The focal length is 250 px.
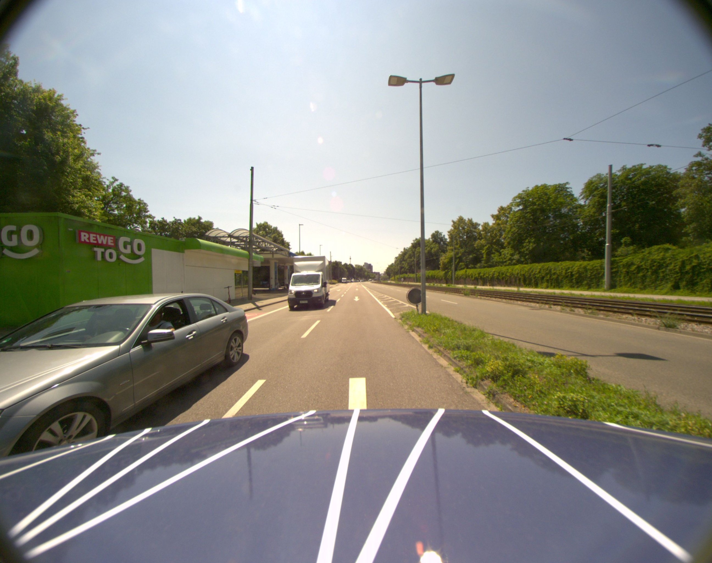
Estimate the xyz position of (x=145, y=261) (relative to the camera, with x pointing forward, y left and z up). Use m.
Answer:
(11.41, 9.68, 1.05)

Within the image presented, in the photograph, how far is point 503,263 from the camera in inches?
1733

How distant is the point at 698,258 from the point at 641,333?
15.9m

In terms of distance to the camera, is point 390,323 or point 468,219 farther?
point 468,219

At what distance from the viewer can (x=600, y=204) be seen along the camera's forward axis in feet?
91.9

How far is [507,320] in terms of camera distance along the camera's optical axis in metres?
9.64

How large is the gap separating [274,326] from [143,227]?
4723 cm

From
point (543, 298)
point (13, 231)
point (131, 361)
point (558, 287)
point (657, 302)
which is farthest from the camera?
point (558, 287)

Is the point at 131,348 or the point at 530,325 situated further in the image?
the point at 530,325

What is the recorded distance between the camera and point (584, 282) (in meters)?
23.2

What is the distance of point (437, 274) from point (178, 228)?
56209 mm

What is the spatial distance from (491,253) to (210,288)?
1712 inches

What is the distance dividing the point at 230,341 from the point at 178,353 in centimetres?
134

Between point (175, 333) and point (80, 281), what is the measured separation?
8479mm

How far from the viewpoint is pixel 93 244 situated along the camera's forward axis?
9060mm

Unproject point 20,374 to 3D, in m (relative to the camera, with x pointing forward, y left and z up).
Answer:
(2.26, 3.05, -0.82)

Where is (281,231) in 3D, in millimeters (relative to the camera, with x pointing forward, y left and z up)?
(64347, 19580, 13466)

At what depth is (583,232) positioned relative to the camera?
29640mm

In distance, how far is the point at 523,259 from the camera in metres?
38.4

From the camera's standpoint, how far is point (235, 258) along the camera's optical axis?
20.1 metres

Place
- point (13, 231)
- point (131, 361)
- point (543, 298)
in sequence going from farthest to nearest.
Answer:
point (543, 298)
point (13, 231)
point (131, 361)

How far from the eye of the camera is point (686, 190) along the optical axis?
68.6 ft

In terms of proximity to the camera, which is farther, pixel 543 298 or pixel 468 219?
pixel 468 219
